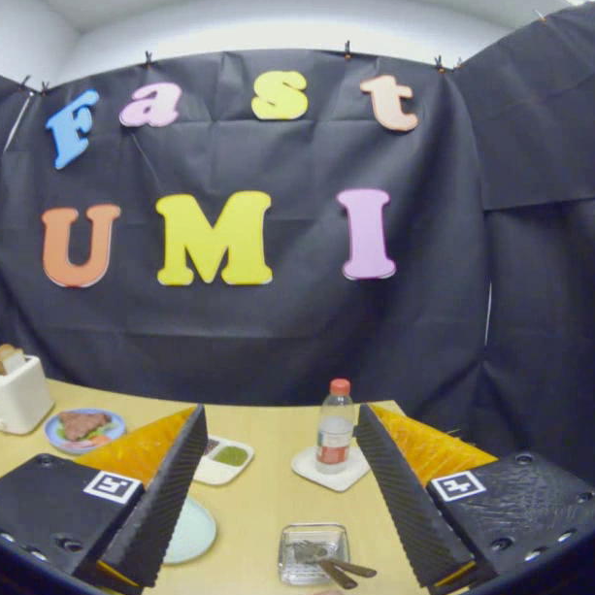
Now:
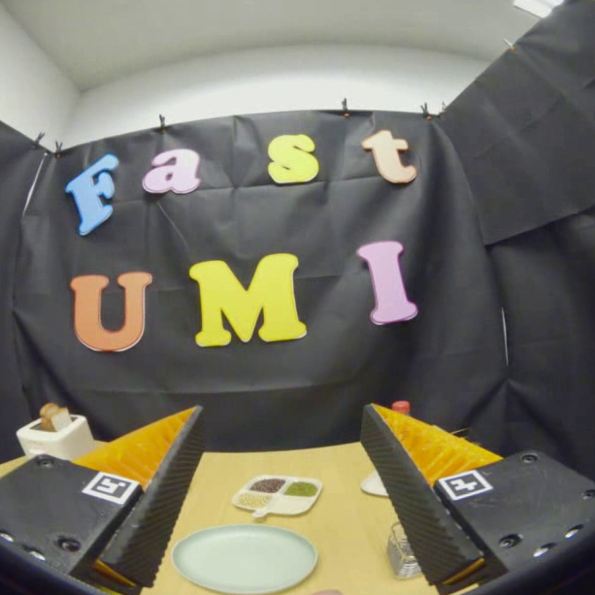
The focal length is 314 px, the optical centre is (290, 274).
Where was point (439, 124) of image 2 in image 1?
[451, 78]
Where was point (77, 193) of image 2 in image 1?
[56, 129]
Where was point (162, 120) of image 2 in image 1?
[148, 56]
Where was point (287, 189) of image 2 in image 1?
[270, 125]
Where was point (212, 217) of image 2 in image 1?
[185, 151]
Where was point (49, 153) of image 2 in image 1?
[34, 93]
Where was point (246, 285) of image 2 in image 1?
[212, 222]
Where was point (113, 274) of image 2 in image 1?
[82, 207]
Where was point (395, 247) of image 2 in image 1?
[381, 197]
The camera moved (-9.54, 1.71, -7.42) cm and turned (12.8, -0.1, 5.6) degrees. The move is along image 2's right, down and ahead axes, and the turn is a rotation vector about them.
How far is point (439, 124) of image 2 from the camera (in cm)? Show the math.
Same point in image 1: (451, 78)
Lens distortion: too large to triangulate
Estimated depth ≈ 120.9 cm
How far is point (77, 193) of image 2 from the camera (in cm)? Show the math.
Same point in image 1: (56, 129)
Lens distortion: too large to triangulate
Estimated depth ≈ 101.5 cm
